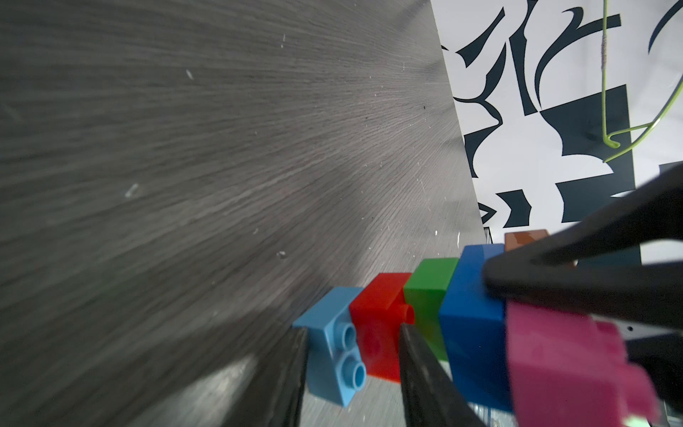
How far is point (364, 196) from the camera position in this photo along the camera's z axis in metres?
0.158

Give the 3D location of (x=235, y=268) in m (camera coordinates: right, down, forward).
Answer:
(-0.037, 0.019, 0.080)

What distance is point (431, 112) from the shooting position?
1.276 feet

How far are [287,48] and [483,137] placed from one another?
1.898 feet

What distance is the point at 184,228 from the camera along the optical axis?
69 mm

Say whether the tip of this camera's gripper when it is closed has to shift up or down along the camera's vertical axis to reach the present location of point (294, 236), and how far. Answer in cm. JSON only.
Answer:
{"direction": "up", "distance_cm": 3.9}

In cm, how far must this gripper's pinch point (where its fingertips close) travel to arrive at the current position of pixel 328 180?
7.2

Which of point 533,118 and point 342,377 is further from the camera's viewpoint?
point 533,118

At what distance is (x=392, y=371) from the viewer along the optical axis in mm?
88

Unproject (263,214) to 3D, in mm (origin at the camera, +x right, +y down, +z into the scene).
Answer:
(-31, 2, 92)

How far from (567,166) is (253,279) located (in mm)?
677

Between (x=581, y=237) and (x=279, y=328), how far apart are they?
4.15 inches

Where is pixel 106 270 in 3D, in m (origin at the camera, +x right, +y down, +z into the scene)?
(-0.056, 0.014, 0.055)

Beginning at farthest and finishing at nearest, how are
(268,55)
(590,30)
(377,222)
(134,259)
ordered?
(590,30) > (377,222) > (268,55) > (134,259)

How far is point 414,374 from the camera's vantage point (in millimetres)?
76

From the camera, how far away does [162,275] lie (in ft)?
0.209

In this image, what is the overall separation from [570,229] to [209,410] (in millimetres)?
122

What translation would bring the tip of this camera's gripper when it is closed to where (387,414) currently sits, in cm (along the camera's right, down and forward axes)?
(2.6, 6.8, 5.0)

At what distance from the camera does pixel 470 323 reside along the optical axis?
0.067 m

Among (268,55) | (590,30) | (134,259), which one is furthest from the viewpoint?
(590,30)

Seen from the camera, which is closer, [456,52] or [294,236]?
[294,236]

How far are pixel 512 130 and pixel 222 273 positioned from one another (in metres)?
0.646

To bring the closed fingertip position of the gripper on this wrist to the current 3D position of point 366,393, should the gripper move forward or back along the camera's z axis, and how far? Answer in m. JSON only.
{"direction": "forward", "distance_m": 0.036}

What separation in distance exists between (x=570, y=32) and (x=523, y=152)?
8.39 inches

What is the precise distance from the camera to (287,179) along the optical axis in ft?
0.342

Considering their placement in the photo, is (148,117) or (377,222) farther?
(377,222)

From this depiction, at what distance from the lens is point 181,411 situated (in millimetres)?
63
